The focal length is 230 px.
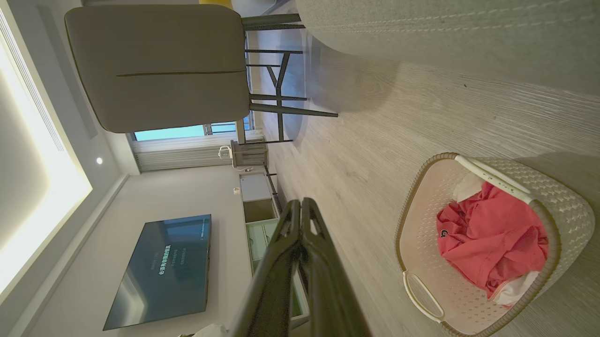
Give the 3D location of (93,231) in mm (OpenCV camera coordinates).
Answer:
(-2444, 784, 2651)

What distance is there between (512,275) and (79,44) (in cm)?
118.7

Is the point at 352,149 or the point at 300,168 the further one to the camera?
the point at 300,168

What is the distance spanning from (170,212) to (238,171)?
1.215 m

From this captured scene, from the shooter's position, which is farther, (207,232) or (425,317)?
(207,232)

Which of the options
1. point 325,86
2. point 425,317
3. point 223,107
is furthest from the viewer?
point 325,86

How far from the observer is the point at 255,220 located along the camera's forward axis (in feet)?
8.909

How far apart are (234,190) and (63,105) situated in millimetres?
2274

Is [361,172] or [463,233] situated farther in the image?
[361,172]

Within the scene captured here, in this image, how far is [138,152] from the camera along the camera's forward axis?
145.03 inches

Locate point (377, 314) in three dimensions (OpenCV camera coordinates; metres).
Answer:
(0.324, 0.617, 0.941)

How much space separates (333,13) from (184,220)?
115.11 inches

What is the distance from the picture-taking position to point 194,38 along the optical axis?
79.5 cm

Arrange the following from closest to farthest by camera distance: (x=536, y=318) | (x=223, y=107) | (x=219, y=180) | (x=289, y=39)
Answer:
(x=536, y=318)
(x=223, y=107)
(x=289, y=39)
(x=219, y=180)

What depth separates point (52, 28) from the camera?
2452 mm

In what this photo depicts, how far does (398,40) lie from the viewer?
0.722ft

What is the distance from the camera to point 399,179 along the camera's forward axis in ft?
2.367

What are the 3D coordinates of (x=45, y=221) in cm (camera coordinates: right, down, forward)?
(-267.1, 58.6, 229.1)

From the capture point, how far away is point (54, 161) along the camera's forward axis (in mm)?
2461

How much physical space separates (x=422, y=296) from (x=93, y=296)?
2753 mm

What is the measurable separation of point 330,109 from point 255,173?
218.3 cm

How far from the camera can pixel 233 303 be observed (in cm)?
196.5

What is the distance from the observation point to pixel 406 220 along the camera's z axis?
491mm
